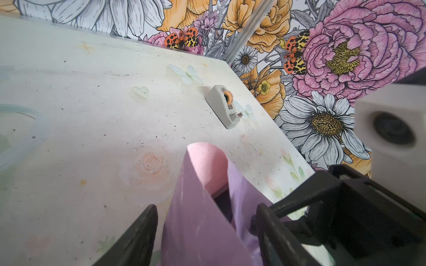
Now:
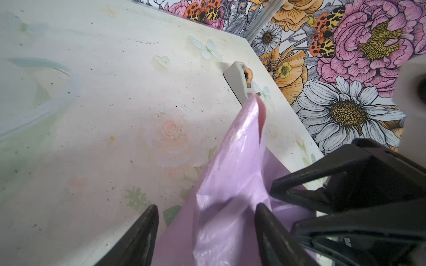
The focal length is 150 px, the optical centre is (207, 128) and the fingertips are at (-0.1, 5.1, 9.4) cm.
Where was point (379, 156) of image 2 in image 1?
[349, 183]
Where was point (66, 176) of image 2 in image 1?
[24, 237]
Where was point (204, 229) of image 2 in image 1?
out of view
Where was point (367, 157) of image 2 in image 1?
[338, 184]
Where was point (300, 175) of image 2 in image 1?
[277, 208]
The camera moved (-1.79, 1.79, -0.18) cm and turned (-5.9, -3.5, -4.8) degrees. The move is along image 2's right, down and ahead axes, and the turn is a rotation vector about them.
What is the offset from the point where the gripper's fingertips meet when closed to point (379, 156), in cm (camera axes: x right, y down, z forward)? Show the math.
Same point in image 1: (349, 183)
Lens distortion: small
With the camera's turn undone = (349, 183) rotated by (5.9, 3.5, 4.8) degrees = (357, 181)
Shift in y = 181 - 156 = 25 px
Pixels from centre = 181 - 128 = 53 px
Depth = (focal length × move down - pixels from centre × move ahead) / shift = (150 × 1.79 - 53 × (-0.18)) / 25 = (268.5 - (-9.54)) / 25 = 278.04 / 25 = 11.1 cm
Right of the camera = (x - centre x) × depth / focal length = (379 - 207) × 11.1 / 150 = 12.7 cm
Down from the camera = (y - centre y) × depth / focal length = (156 - 128) × 11.1 / 150 = 2.1 cm
Offset = (right, down, depth) - fingertips = (12.7, 2.1, 11.1) - (-0.1, 5.1, 9.4) = (12.8, -3.0, 1.7) cm
Would closing now pinch that exact spot? no
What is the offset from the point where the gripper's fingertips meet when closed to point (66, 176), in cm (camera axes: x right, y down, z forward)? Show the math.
Same point in image 1: (24, 237)
Lens distortion: small, but non-square pixels can throw off triangulation
Depth by eye ≈ 16.1 cm
Right of the camera ≈ -15.2 cm
Down from the camera ≈ 4.9 cm
Offset = (right, down, depth) - fingertips = (-15.2, 4.9, 16.1) - (-0.1, 5.1, 9.4) = (-15.1, -0.2, 6.7) cm
Would closing now pinch that exact spot? no
